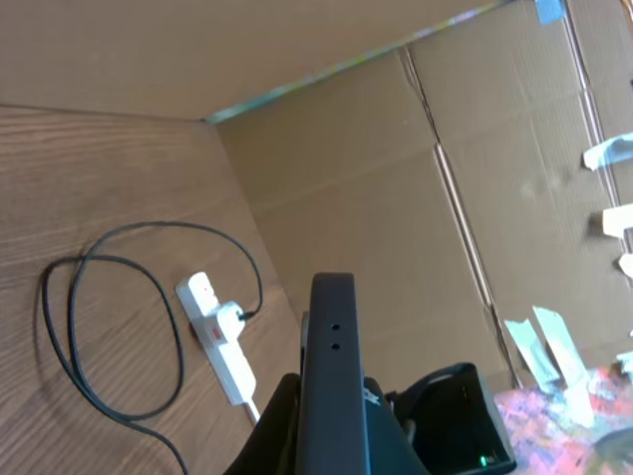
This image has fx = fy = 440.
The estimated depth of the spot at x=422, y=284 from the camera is 98.2 centimetres.
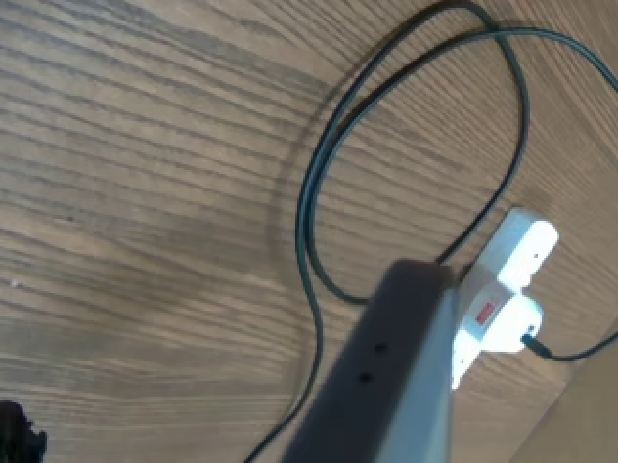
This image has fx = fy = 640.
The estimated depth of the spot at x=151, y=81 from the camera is 26.9 centimetres.
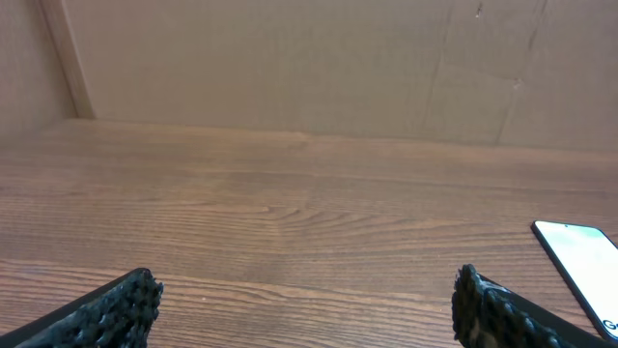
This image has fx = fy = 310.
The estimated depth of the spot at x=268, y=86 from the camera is 59.0 centimetres.
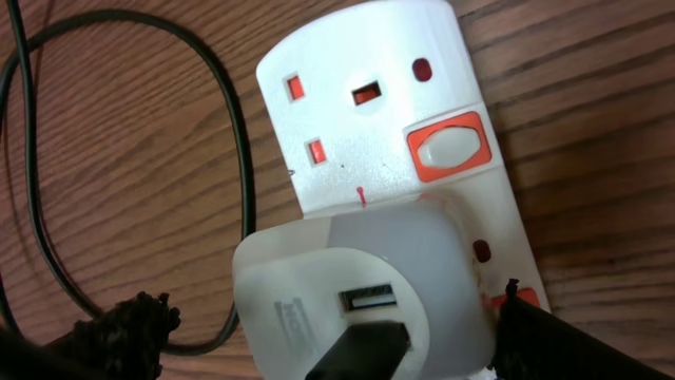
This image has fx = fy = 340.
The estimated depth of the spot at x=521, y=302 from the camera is 8.8 centimetres.
